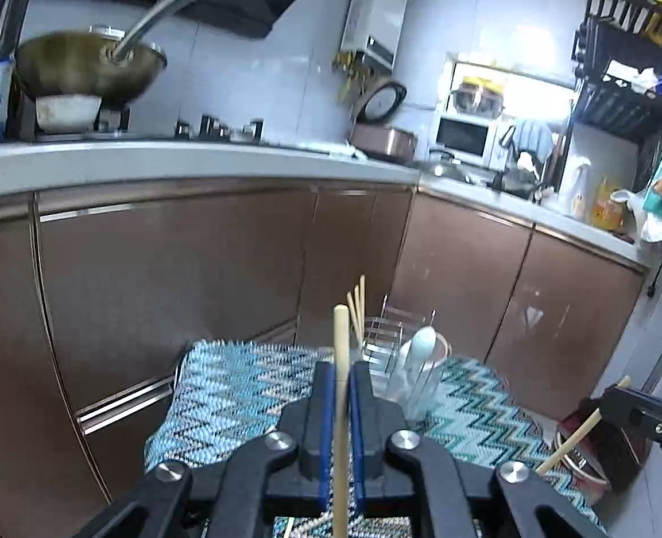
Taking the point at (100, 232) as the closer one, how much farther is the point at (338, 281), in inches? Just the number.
23.8
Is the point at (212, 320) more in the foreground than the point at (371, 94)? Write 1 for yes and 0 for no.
1
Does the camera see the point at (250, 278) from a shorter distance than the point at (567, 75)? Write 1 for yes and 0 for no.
1
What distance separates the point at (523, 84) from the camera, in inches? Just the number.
56.8
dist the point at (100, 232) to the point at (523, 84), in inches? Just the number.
74.8
